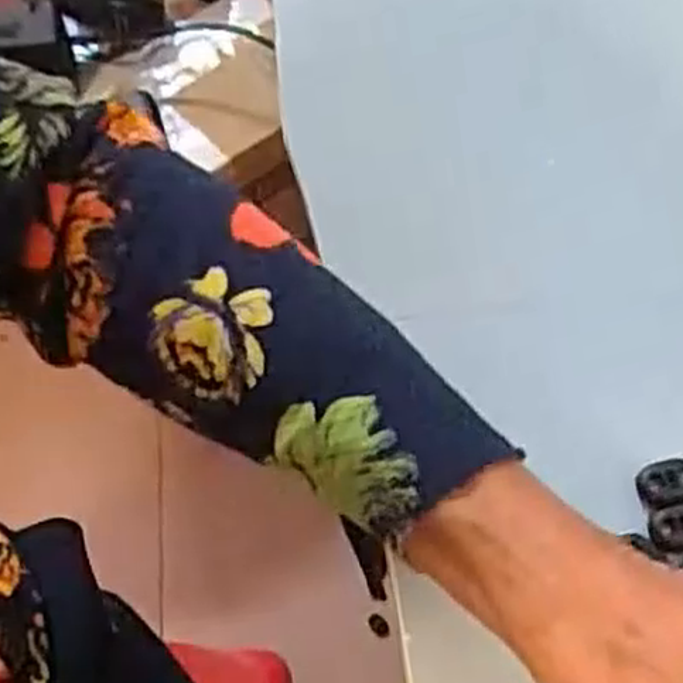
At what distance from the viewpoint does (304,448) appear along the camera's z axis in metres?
0.281

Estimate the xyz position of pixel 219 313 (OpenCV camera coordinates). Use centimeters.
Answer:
(-3.3, -0.7, 29.0)

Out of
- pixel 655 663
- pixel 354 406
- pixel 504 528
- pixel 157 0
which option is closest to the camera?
pixel 655 663

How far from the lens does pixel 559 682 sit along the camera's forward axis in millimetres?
227

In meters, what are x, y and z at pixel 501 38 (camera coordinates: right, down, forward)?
(0.075, -0.140, 0.485)

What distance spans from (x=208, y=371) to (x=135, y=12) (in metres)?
0.719

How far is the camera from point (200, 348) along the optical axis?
0.296 m

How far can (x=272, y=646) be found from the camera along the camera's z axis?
3.255ft

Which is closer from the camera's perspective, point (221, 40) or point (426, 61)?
point (426, 61)

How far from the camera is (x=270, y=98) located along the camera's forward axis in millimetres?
967

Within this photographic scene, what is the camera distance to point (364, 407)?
0.271 m

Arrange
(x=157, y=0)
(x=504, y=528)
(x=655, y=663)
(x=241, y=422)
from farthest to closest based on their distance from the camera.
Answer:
(x=157, y=0)
(x=241, y=422)
(x=504, y=528)
(x=655, y=663)

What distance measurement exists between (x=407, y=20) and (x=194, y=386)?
24.5cm

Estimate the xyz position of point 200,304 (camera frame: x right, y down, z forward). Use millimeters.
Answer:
(-39, -10, 295)

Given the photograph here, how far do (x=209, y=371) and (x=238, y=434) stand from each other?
0.021 metres

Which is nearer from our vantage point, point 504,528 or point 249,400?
point 504,528

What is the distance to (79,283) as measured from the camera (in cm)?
30.7

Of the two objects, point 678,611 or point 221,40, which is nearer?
point 678,611

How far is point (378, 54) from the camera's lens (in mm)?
493

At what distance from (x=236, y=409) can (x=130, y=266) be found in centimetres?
5.1

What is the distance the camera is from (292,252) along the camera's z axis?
0.993 feet

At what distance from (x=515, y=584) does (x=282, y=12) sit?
0.319 m
